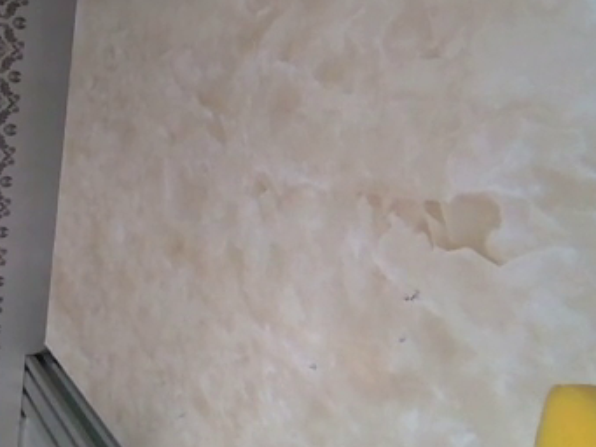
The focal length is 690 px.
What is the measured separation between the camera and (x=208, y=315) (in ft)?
1.552

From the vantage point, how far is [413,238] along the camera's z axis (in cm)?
32.9

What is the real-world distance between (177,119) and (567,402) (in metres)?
0.440

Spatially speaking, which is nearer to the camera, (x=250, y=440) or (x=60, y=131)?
(x=250, y=440)

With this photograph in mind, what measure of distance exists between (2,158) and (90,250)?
18.3 centimetres

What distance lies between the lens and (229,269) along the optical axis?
45.2 cm

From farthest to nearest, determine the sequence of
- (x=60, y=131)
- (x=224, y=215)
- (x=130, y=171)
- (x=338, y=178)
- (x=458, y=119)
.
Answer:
(x=60, y=131) → (x=130, y=171) → (x=224, y=215) → (x=338, y=178) → (x=458, y=119)

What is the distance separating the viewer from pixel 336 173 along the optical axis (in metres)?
0.369

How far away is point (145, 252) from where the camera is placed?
1.800 ft

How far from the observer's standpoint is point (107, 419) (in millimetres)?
612

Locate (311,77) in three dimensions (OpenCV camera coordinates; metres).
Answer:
(0.007, -0.081, 0.382)

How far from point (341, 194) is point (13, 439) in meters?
0.658

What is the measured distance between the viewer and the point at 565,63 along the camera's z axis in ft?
0.878

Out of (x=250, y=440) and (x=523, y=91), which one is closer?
(x=523, y=91)

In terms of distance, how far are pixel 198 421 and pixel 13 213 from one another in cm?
39.7

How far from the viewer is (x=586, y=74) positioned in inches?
10.32

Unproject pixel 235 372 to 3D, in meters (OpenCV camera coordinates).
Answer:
(-0.041, 0.095, 0.449)

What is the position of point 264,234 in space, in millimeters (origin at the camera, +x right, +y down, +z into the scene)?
(-21, 6, 420)

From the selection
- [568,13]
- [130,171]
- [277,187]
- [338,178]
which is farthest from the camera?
[130,171]

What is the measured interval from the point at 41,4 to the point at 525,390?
63.8 cm

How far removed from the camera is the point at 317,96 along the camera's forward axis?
0.378 metres

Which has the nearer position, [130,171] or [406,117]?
[406,117]

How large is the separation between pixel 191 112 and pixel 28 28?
13.26 inches
